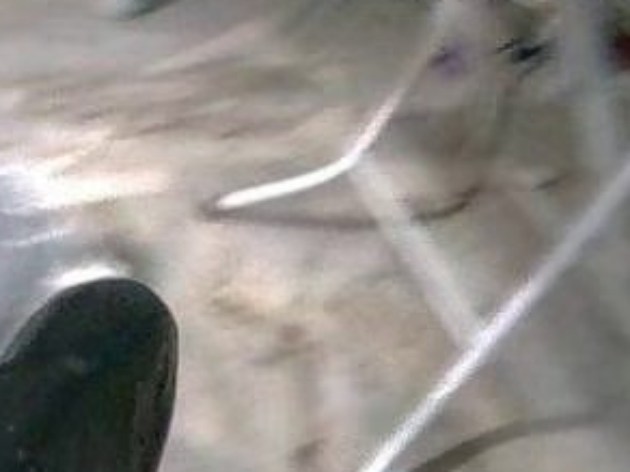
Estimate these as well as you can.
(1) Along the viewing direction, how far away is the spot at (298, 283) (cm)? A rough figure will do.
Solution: 126cm.
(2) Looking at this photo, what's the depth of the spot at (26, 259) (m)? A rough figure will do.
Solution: 0.29m.
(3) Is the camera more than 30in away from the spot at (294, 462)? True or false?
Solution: True.
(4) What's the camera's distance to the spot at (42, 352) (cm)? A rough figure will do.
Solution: 8cm.
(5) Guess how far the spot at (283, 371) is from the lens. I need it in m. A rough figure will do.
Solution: 1.12m.
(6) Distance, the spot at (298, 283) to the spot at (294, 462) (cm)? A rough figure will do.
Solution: 31cm.
